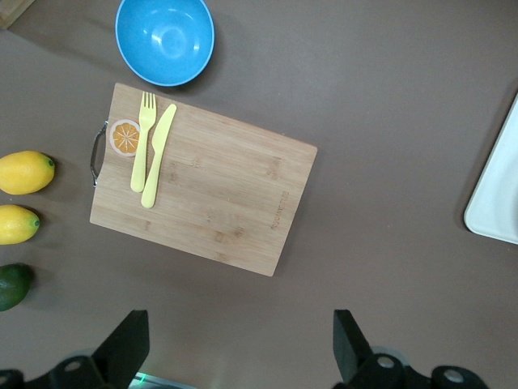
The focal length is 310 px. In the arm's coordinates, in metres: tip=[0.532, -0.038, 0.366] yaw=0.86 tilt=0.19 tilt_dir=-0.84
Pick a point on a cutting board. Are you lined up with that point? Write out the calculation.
Cutting board: pixel (235, 176)
Where the gripper would land: (260, 175)
Gap right in the image ~ -0.041 m
Gap up in the image ~ -0.001 m
Image right, in the arm's axes = (cos(yaw), sin(yaw)) = (cos(0.86), sin(0.86)) = (0.652, 0.758)
Image up, in the arm's axes = (-sin(yaw), cos(yaw)) = (-0.758, 0.652)
Move = gap right * image right + gap up * image up = -0.041 * (0.652, 0.758) + (-0.001) * (-0.758, 0.652) = (-0.026, -0.032) m
Goal = tip + move = (0.532, -0.038) + (-0.026, -0.032) = (0.506, -0.070) m
Distance to move = sqrt((-0.026)**2 + (-0.032)**2) = 0.041 m
Lined up (within 0.02 m)? 0.041 >= 0.02, so no
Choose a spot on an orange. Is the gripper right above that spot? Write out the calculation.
Orange: pixel (125, 131)
Where the gripper would land: (260, 175)
Gap right in the image ~ -0.213 m
Gap up in the image ~ 0.074 m
Image right, in the arm's axes = (cos(yaw), sin(yaw)) = (cos(0.86), sin(0.86)) = (0.652, 0.758)
Image up, in the arm's axes = (-sin(yaw), cos(yaw)) = (-0.758, 0.652)
Move = gap right * image right + gap up * image up = -0.213 * (0.652, 0.758) + 0.074 * (-0.758, 0.652) = (-0.195, -0.113) m
Goal = tip + move = (0.532, -0.038) + (-0.195, -0.113) = (0.337, -0.151) m
Distance to move = sqrt((-0.195)**2 + (-0.113)**2) = 0.225 m
Lined up (within 0.02 m)? 0.225 >= 0.02, so no
